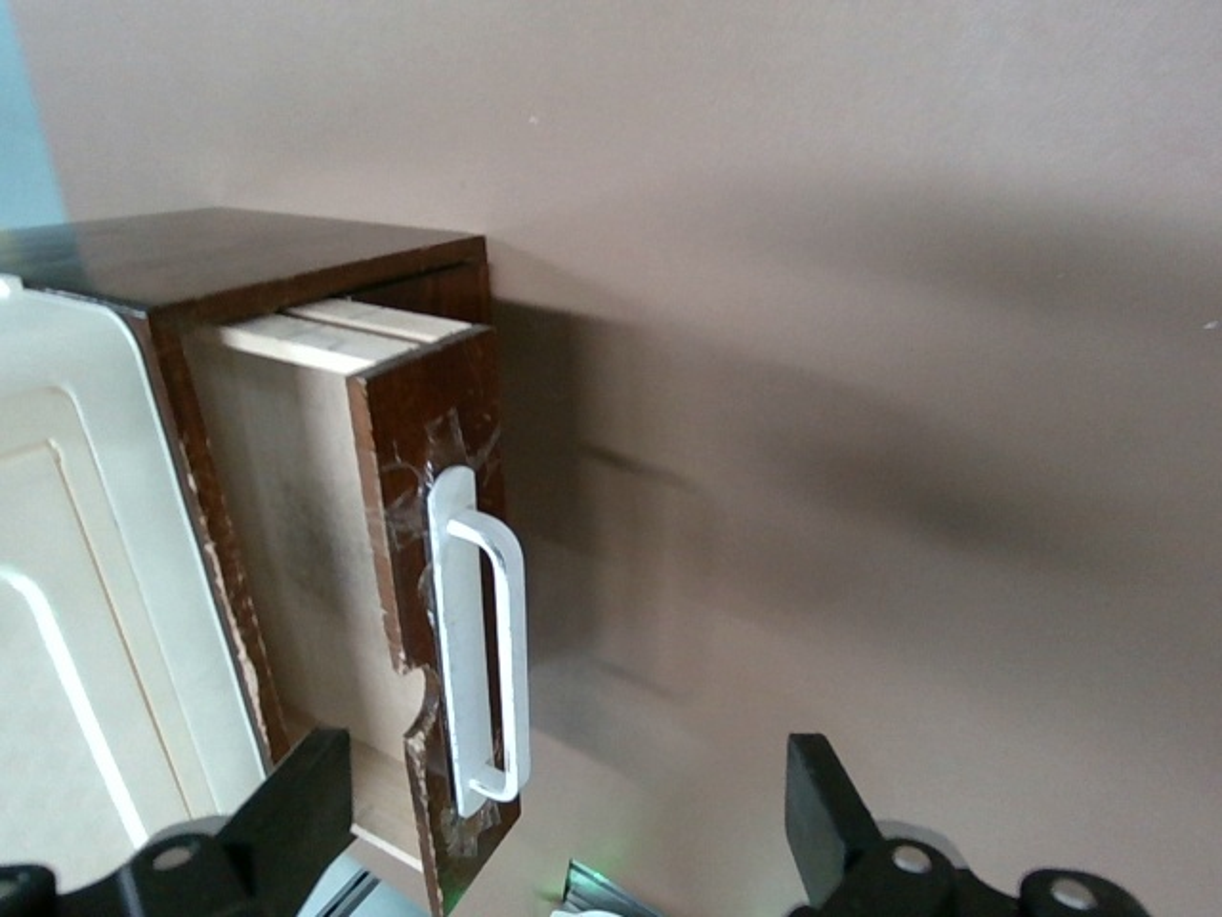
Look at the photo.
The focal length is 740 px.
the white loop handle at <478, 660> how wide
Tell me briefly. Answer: The white loop handle at <478, 660>: about 0.042m.
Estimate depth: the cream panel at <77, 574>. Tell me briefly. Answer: Looks like 0.299m.
